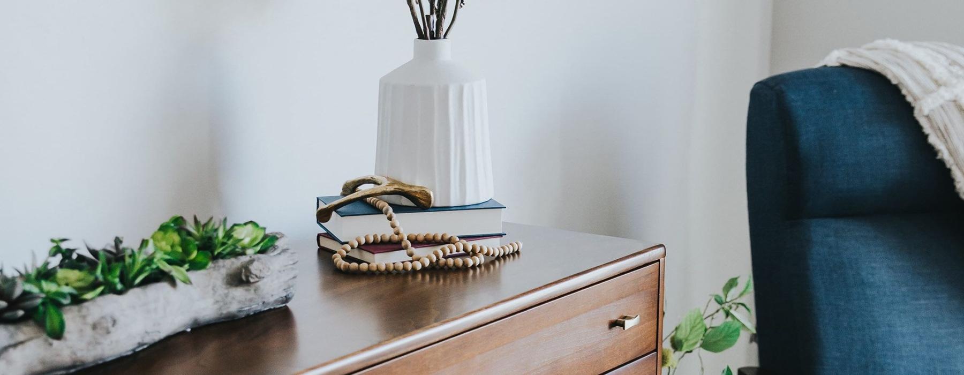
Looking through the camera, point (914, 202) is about 1.84 meters away.
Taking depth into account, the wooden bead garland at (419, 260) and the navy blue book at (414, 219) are 0.07 meters apart.
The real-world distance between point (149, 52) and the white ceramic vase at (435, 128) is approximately 0.37 meters.
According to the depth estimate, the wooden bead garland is 1.40 meters from the camera.
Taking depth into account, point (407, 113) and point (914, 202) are 0.87 meters apart.
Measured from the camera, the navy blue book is 1.45 meters away.
